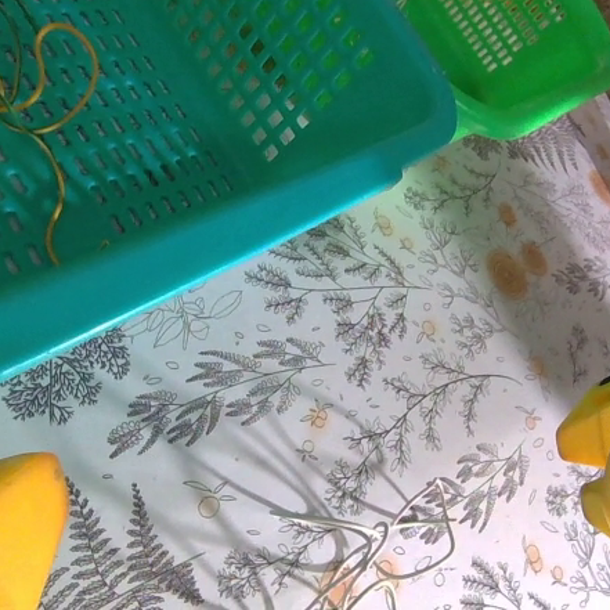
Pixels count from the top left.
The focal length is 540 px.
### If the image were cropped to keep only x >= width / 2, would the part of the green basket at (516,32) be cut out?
No

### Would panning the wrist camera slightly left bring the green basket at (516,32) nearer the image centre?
No

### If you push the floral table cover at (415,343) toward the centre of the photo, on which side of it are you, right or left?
Right

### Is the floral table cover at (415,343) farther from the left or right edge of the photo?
Left

